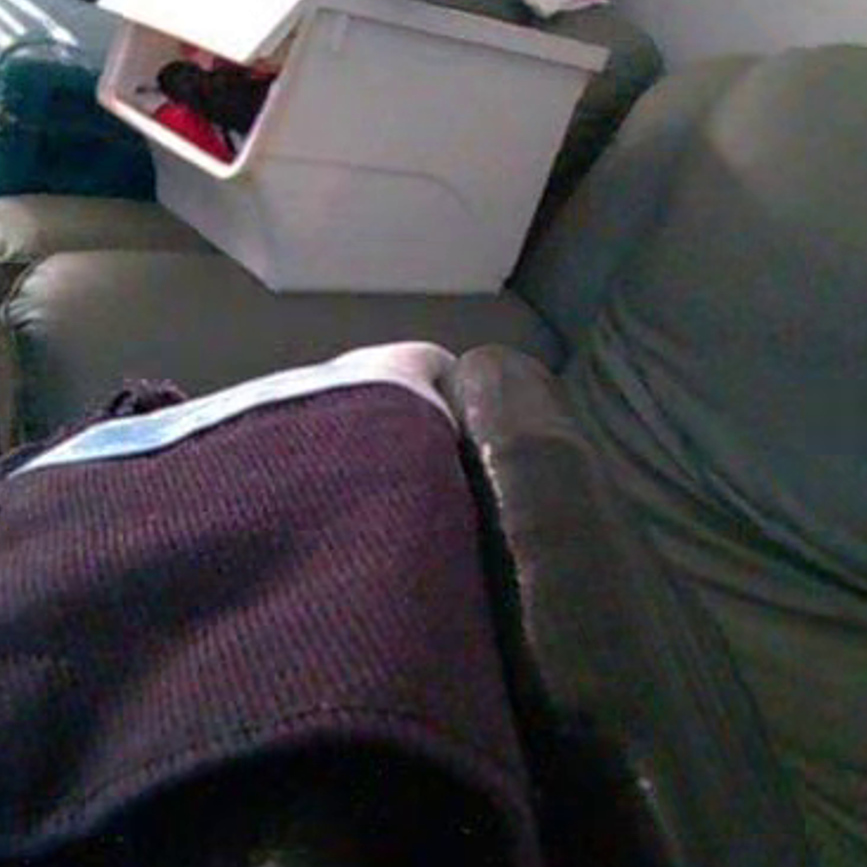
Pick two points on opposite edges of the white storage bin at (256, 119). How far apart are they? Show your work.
True size ~ 45.5 cm
Edge pixels: (102, 77), (539, 196)
Size in the image = sqrt((539 - 102)**2 + (196 - 77)**2) = 453 px
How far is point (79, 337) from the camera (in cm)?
75.6
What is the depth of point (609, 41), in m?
1.079
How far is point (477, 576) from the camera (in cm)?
6.3
